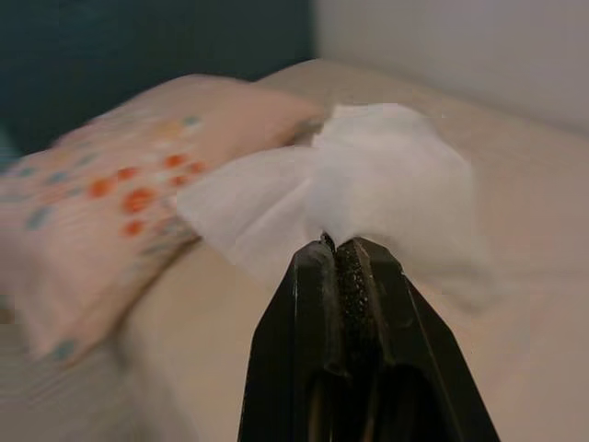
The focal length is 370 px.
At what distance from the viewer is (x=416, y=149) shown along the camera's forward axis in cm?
12.9

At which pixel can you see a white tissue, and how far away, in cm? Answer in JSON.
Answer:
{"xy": [368, 183], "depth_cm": 10.8}

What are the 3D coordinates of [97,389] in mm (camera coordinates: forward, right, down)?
(867, -469, 407)

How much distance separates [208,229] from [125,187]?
1.496 ft

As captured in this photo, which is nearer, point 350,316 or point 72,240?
point 350,316

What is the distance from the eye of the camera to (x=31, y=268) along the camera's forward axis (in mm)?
513

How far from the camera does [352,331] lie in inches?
2.64

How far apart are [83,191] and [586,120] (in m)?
0.964

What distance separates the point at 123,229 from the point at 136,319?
0.423 feet

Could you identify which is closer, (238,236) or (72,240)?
(238,236)

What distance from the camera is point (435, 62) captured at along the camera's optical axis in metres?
0.881

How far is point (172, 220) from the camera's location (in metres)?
0.552

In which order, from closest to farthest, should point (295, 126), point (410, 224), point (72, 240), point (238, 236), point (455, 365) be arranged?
point (455, 365), point (410, 224), point (238, 236), point (72, 240), point (295, 126)

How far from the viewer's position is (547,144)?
773 millimetres

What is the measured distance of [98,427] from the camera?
2.636ft

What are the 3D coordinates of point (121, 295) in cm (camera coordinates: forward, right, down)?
(50.6, -24.0, 10.8)

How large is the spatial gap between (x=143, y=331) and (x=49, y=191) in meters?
0.254

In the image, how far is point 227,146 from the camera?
640 millimetres
